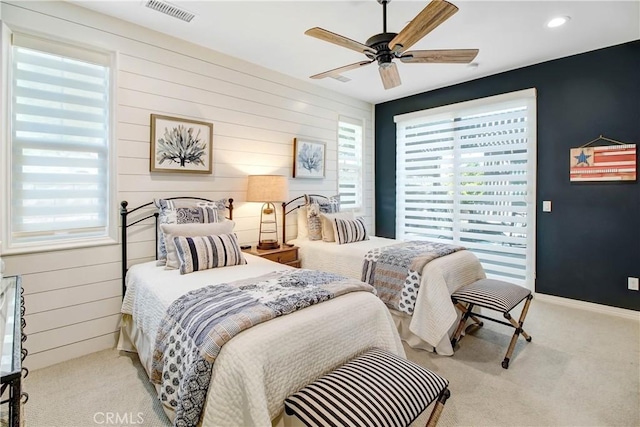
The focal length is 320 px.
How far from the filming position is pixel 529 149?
379 cm

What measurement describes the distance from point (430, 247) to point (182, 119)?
2.70 m

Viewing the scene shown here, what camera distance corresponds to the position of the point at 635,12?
262 cm

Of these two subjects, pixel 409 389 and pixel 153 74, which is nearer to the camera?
pixel 409 389

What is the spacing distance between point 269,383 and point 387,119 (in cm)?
464

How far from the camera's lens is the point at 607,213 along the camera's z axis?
3.33 meters

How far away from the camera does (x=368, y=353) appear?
1662 millimetres

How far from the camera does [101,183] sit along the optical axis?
2670mm

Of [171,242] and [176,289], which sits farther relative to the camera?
[171,242]

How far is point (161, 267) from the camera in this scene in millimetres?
2531

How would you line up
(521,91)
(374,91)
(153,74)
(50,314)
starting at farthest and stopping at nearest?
(374,91) > (521,91) > (153,74) > (50,314)

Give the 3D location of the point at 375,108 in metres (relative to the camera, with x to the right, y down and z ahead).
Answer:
(0.93, -1.76, 5.36)

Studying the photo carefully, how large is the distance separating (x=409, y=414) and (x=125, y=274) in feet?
8.20

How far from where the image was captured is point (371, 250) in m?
3.22

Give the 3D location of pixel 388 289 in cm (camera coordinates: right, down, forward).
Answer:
(61, 68, 285)

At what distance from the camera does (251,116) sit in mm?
3625

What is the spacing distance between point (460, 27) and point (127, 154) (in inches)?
122

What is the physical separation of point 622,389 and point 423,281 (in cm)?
138

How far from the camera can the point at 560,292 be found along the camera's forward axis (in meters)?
3.66

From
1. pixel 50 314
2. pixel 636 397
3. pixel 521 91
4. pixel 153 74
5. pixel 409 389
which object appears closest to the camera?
pixel 409 389

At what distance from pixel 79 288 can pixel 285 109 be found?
2.80m

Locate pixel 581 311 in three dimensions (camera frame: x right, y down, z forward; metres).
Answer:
(2.79, 1.05, 3.42)

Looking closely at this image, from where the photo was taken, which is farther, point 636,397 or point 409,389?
point 636,397
